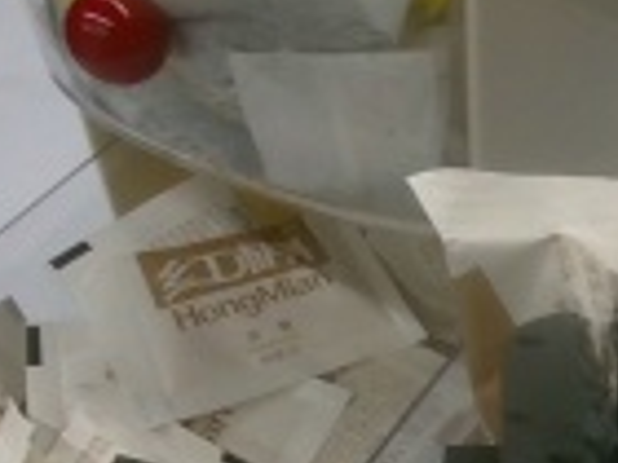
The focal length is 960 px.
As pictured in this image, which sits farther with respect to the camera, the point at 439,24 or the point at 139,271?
the point at 139,271

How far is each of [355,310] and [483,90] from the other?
8.9 cm

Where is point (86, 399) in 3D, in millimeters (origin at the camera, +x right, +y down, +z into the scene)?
(-48, 38, 225)

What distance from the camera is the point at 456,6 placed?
0.498 ft

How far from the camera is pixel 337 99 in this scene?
0.550 feet

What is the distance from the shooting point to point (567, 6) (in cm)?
16.7

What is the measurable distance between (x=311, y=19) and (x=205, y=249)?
0.094m

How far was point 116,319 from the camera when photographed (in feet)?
0.769

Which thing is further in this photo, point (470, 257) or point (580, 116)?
point (580, 116)

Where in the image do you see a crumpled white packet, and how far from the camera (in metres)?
(580, 249), 0.112 metres

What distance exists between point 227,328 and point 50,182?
204 millimetres

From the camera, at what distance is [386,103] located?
16.3cm

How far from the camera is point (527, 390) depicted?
87mm

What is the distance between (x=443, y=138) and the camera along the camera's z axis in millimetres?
163

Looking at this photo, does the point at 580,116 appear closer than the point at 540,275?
No

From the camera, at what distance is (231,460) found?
20.7cm

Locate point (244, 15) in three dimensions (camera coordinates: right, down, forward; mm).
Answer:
(-10, -36, 171)

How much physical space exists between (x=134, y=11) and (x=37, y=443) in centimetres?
9.6
